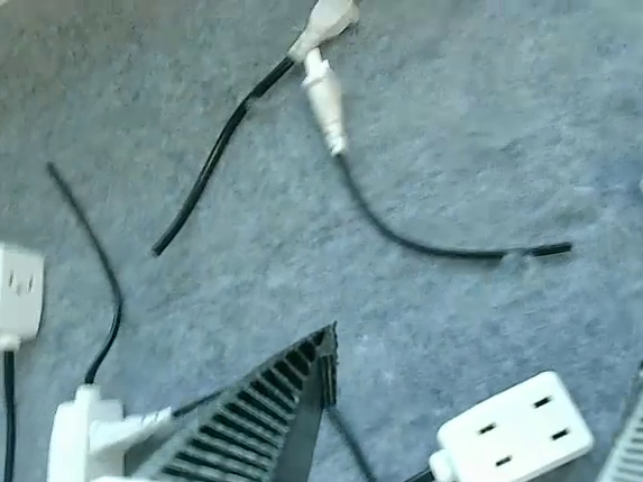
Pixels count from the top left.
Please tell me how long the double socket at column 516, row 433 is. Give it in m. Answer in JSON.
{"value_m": 0.059}
